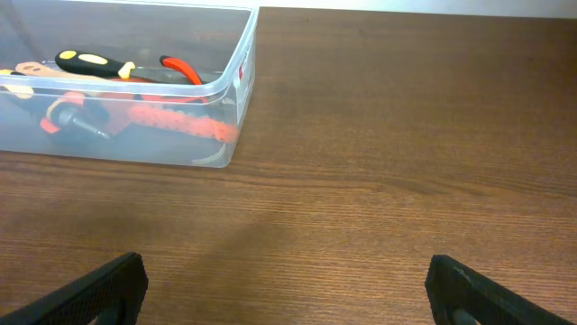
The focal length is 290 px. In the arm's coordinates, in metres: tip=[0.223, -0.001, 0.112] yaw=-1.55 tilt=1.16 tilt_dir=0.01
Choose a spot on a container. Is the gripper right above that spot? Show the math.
Container: at (132, 120)
Where the gripper would land: below the image
Gap right in the image ≈ -0.122 m
Gap up in the image ≈ 0.143 m
Image right, in the arm's axes = (cos(yaw), sin(yaw)) = (cos(-1.55), sin(-1.55)) = (0.021, -1.000)
Image up, in the arm's axes = (-sin(yaw), cos(yaw)) = (1.000, 0.021)
Move = gap right × image right + gap up × image up = -0.122 × (0.021, -1.000) + 0.143 × (1.000, 0.021) = (0.140, 0.125) m
Target = tip + move = (0.223, -0.001) + (0.140, 0.125) = (0.363, 0.124) m
Length of the move = √(0.140² + 0.125²) = 0.188 m
Lined up (within 0.02 m)? 0.188 ≥ 0.02, so no
